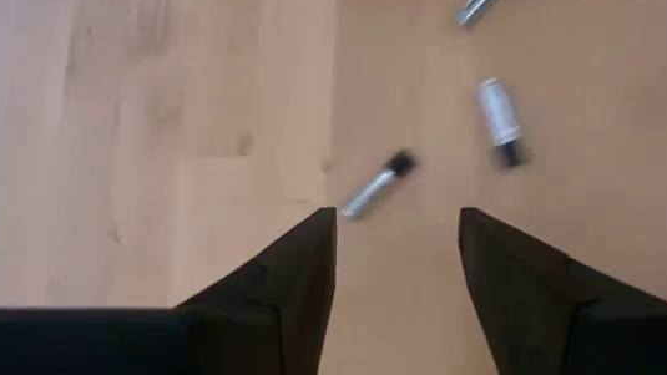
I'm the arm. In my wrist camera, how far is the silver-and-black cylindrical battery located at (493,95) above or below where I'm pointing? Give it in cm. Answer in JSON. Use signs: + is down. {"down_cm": -1.5}
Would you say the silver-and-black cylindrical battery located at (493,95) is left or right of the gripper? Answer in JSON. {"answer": "right"}
